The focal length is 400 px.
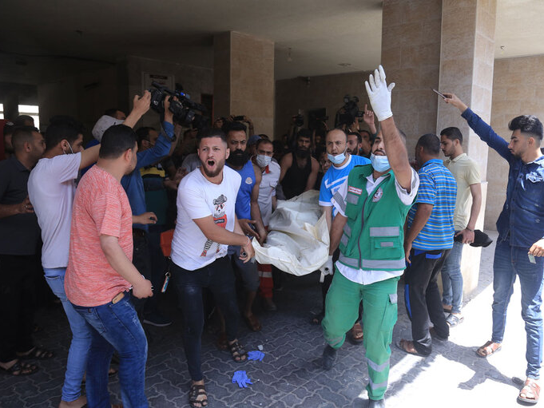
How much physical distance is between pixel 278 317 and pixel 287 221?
1.31 metres

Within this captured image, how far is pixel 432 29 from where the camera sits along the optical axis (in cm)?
487

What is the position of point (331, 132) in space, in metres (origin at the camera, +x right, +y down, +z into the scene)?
(0.56, -0.66, 3.65)

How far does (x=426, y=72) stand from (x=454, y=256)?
7.77 ft

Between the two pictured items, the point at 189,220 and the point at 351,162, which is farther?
the point at 351,162

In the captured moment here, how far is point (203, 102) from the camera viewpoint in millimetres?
11291

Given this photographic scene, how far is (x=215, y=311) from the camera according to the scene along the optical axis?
4373 millimetres

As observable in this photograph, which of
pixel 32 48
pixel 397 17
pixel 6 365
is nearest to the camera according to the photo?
pixel 6 365

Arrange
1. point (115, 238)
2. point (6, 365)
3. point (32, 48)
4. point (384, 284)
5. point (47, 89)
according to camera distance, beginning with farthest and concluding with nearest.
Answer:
point (47, 89)
point (32, 48)
point (6, 365)
point (384, 284)
point (115, 238)

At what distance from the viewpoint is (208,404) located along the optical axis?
2.89m

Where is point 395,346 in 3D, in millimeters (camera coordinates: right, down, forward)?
(1165, 1354, 3716)

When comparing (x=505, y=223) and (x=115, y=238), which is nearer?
(x=115, y=238)

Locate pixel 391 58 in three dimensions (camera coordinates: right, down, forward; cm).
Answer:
(161, -195, 527)

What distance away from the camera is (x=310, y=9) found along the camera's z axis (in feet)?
20.4

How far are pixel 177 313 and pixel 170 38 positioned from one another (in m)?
5.98

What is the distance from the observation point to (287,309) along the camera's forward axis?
453 centimetres

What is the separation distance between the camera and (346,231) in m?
2.95

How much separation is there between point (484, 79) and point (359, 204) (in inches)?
123

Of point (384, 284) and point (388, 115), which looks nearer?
point (388, 115)

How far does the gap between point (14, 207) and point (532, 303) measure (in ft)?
12.9

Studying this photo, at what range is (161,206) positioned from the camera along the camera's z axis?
14.4 ft

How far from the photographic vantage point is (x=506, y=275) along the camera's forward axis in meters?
3.32

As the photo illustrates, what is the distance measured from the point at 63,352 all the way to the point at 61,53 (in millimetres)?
8646
